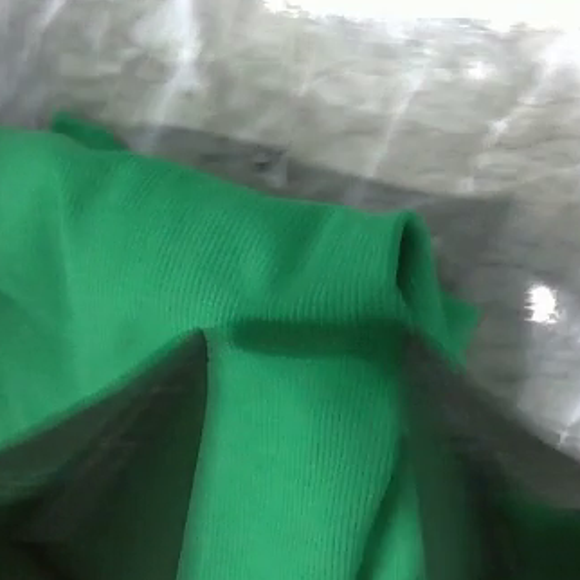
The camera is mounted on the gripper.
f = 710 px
Prompt: What is the projected distance from the fingertips to the green cloth at (85, 253) along the approach direction? A rough figure will do.
Response: 3 centimetres

Prompt: what's the side-to-side gap from the fingers to the green cloth at (85, 253)
A rough figure will do.
Response: left: 5 centimetres

